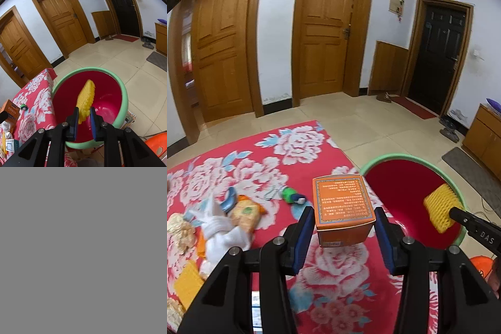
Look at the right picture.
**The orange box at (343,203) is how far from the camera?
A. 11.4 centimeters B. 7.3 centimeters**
A.

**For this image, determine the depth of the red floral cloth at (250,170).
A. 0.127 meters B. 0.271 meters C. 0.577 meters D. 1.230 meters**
B.

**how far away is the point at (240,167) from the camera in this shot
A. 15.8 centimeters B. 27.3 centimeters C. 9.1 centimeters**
B.

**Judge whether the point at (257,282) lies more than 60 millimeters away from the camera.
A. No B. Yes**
B.

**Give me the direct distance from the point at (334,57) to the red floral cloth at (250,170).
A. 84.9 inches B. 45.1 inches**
A.

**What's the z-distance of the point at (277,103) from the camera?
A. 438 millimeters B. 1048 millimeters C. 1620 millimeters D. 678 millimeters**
C.

